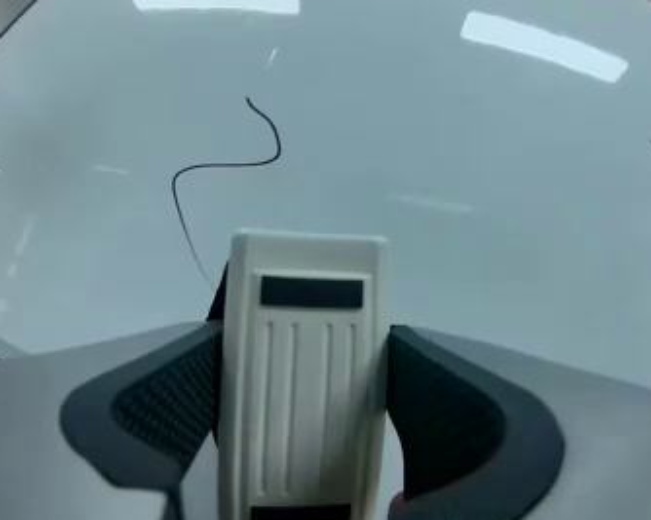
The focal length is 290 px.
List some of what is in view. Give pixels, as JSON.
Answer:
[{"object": "eraser", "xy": [305, 386]}]

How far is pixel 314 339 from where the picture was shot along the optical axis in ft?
0.32

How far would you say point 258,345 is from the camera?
9.5 cm

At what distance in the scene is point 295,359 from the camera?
3.76 inches

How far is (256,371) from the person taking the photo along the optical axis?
9.5 centimetres

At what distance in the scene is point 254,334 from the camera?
95 millimetres

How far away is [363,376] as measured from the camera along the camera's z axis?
9.9 cm

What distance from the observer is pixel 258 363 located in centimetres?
9.5
